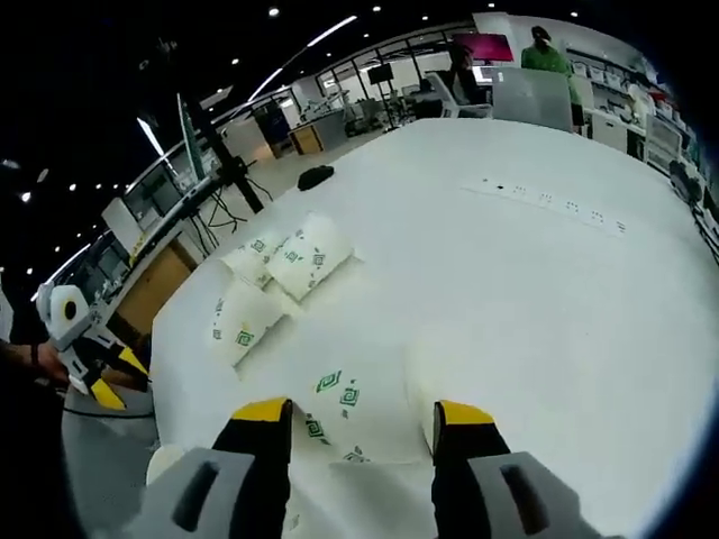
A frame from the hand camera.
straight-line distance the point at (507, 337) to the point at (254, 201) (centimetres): 71.3
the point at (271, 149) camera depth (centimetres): 486.8
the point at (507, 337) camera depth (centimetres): 15.6
